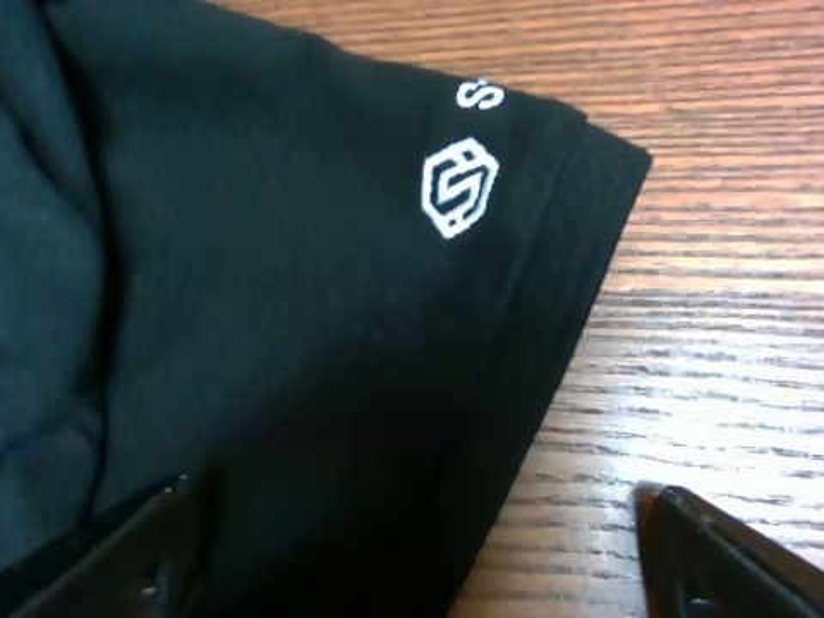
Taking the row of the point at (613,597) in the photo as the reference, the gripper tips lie above it.
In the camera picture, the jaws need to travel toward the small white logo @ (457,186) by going up.
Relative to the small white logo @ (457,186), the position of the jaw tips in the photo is lower.
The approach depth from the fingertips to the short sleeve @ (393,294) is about 0.030 m.
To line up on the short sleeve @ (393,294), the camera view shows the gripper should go up.
